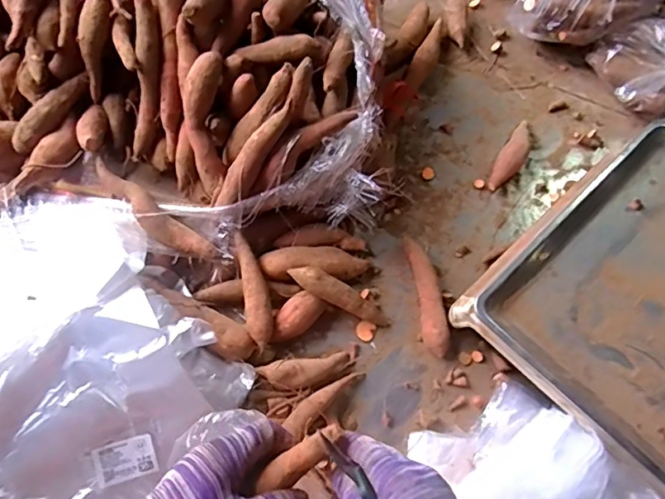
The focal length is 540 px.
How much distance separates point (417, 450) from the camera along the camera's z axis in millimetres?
555

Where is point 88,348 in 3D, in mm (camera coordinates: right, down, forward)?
(-246, 100, 527)

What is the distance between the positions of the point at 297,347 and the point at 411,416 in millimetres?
148

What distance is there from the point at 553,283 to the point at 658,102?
347 millimetres

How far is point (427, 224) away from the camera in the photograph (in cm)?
69.2

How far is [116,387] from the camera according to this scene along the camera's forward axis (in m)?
0.530

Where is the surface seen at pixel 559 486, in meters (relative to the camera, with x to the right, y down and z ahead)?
(0.195, 0.204, 0.475)

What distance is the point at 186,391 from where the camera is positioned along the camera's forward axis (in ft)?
1.755

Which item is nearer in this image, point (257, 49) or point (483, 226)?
point (257, 49)

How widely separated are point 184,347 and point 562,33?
2.103 feet

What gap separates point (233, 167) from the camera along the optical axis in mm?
586

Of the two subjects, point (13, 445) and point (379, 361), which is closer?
point (13, 445)

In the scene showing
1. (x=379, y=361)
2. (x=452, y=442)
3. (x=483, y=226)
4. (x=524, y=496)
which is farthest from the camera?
(x=483, y=226)

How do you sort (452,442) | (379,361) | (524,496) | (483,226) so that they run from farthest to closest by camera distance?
(483,226) > (379,361) > (452,442) > (524,496)

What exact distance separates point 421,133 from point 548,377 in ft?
1.225

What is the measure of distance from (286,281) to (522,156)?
34.1cm

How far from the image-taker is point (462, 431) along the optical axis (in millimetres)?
577

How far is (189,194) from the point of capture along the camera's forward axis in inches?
26.25

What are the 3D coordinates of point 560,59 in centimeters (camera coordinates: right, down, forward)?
(32.9, -27.4, 79.8)

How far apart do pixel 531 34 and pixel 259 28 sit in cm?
39.3

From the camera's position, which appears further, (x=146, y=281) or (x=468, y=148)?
(x=468, y=148)

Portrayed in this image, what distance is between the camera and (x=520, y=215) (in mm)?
698

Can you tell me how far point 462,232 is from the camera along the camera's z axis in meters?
0.689
